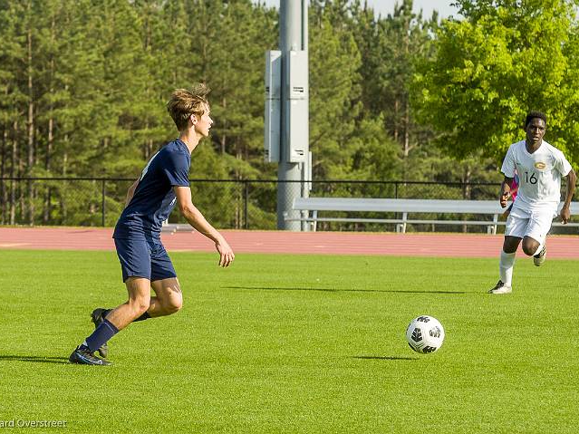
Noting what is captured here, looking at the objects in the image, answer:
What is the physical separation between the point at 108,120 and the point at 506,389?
72671mm

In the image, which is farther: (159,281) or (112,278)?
(112,278)

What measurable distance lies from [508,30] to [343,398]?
4593 centimetres

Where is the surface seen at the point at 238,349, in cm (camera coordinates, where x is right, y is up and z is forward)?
(-40, -105, 997)

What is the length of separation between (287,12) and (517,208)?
72.7 feet

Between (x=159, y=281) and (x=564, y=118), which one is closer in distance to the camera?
(x=159, y=281)

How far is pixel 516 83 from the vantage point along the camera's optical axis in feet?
169

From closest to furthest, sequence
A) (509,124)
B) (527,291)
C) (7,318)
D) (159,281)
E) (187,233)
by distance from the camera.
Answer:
(159,281) → (7,318) → (527,291) → (187,233) → (509,124)

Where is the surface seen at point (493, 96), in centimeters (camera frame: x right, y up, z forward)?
(815, 482, 5028)

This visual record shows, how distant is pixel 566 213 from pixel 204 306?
14.4 ft

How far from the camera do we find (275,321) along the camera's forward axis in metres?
12.2

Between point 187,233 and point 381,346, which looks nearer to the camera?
point 381,346

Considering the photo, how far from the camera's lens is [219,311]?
13186 millimetres

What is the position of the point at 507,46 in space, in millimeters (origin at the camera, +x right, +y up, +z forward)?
(9248, 7215, 53269)

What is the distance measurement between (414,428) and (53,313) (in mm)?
6713

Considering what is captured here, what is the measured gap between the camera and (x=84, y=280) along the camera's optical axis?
17321 mm

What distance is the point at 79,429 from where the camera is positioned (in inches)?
259

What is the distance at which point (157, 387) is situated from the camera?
7960 millimetres

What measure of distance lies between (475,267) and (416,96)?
32.6 m

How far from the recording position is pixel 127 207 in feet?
28.6

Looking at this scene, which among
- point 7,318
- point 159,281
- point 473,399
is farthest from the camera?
point 7,318

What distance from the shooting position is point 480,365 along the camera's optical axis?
9075 mm

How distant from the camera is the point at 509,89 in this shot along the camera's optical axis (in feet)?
169
